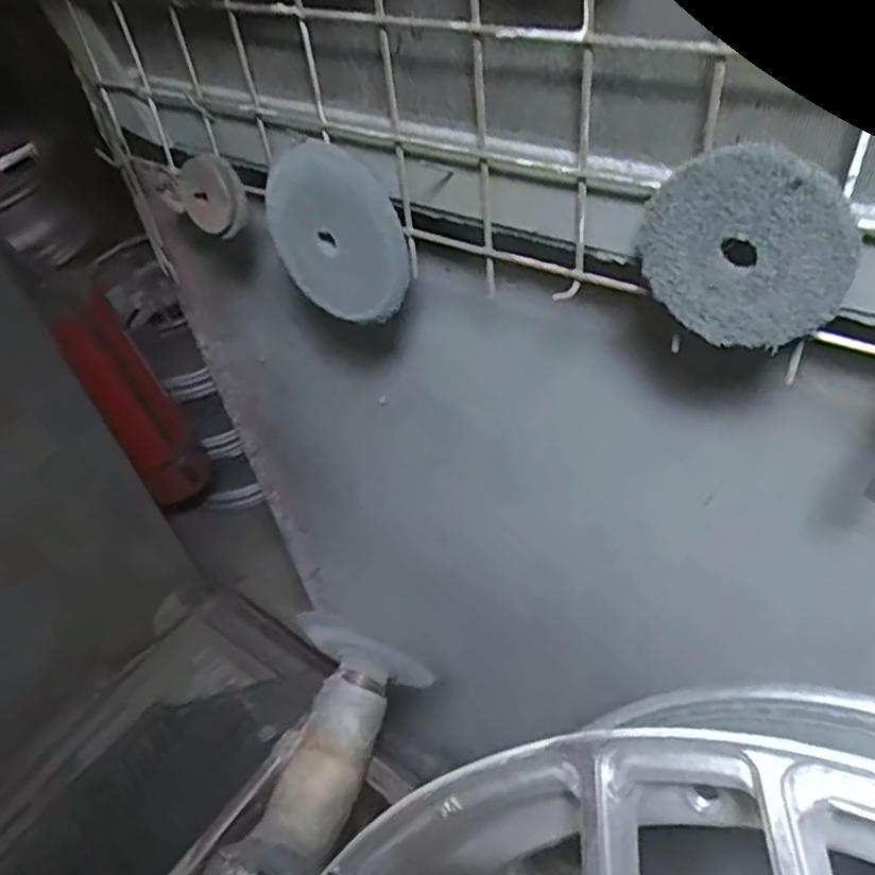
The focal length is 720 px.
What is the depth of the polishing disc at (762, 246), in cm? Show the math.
Edge pixels: (634, 246), (862, 246)
Real span ≈ 9.4 cm
Apparent span = 862 − 634 = 228 px
Depth = focal length × real span / apparent span = 720 × 9.4 / 228 = 29.7 cm
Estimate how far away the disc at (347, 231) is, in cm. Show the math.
Edge pixels: (297, 143), (377, 323)
Real span ≈ 12.1 cm
Apparent span = √((377 − 297)² + (323 − 143)²) = 197 px
Depth = focal length × real span / apparent span = 720 × 12.1 / 197 = 44.2 cm
